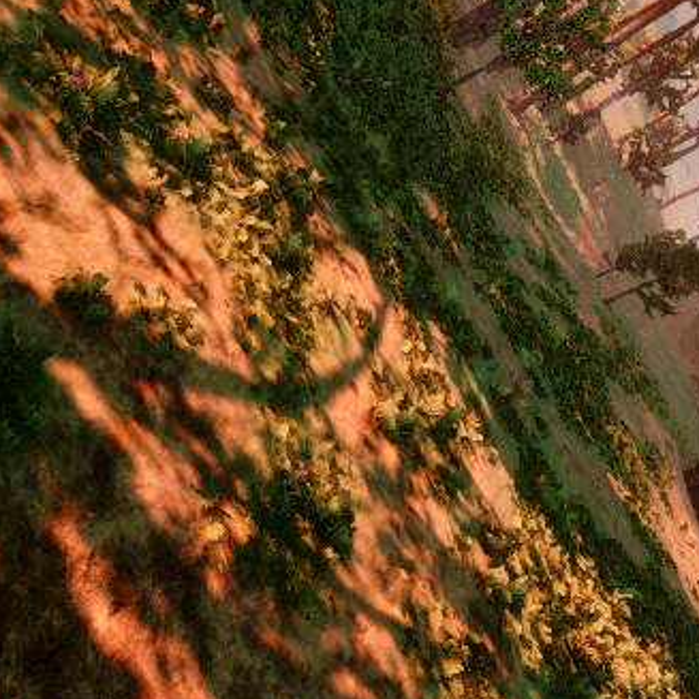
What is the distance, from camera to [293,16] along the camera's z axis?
546 inches

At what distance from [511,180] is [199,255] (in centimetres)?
2358

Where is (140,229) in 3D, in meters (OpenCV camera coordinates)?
(-2.12, -1.22, 6.58)

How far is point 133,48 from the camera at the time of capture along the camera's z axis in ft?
26.1

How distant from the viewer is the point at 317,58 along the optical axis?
48.0 ft

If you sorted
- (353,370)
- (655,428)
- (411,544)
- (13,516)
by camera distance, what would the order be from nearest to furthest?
1. (13,516)
2. (411,544)
3. (353,370)
4. (655,428)

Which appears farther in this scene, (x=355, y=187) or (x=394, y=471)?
(x=355, y=187)

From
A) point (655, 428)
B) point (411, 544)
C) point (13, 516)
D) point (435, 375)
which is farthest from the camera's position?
point (655, 428)

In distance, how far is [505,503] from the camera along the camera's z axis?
11.9 m

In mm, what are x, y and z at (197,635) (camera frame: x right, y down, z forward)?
(-1147, 2047, 5234)

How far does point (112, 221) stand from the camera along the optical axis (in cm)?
624

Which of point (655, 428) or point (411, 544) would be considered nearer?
point (411, 544)

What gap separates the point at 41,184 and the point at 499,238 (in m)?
18.3

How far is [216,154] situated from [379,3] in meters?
13.3

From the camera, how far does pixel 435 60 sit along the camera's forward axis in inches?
957

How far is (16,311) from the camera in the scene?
485 cm

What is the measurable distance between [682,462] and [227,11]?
29188 millimetres

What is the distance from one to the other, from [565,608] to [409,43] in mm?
16680

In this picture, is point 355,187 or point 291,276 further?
point 355,187

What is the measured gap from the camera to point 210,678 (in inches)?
204

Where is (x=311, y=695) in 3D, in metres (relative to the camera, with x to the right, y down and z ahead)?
(-0.38, 2.75, 6.06)

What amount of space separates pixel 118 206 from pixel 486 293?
1177cm

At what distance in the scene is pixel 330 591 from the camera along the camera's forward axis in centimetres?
669
